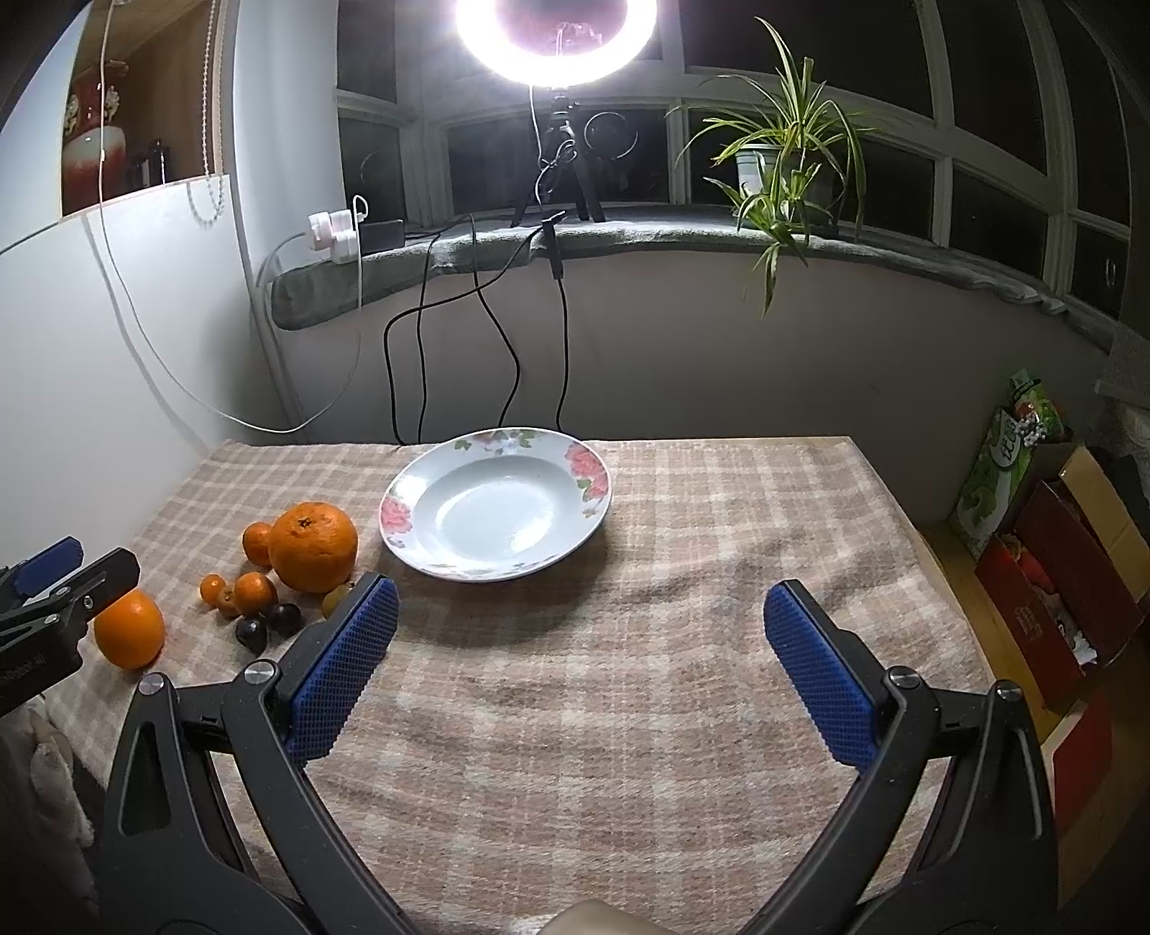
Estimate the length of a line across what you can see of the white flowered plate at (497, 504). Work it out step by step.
Physical size ~ 17.5 cm
Edges: (379, 521), (611, 489)
Size in pixels = sqrt((611 - 379)**2 + (521 - 489)**2) = 234 px
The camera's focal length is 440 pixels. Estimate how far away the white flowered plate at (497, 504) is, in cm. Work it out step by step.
Depth = focal length * physical size / size in pixels = 440 * 17.5 / 234 = 32.9 cm
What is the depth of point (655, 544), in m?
0.316
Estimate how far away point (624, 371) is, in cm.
54.0
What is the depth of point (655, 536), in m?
0.322
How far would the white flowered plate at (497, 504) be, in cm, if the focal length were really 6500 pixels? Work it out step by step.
Depth = focal length * physical size / size in pixels = 6500 * 17.5 / 234 = 486.1 cm
